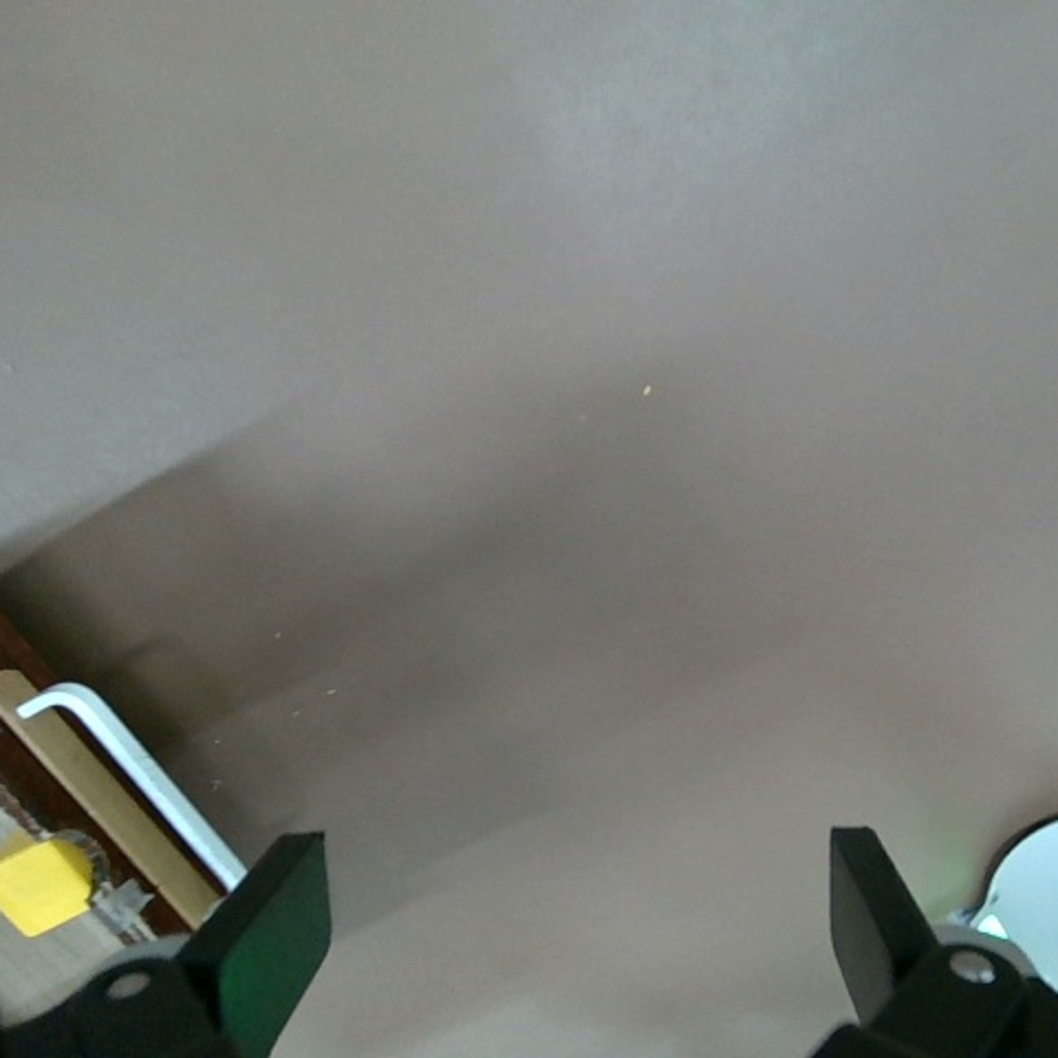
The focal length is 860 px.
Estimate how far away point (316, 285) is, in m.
0.520
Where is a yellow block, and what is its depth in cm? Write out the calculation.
Position in the image: (36, 882)
Edges: (4, 844), (76, 915)
Apparent span = sqrt((76 - 4)^2 + (915 - 844)^2) = 101 px
True span ≈ 5.4 cm
Distance from the camera = focal length * true span / apparent span = 860 * 5.4 / 101 = 46.0 cm
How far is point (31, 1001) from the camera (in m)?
0.534
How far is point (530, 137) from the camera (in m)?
0.496
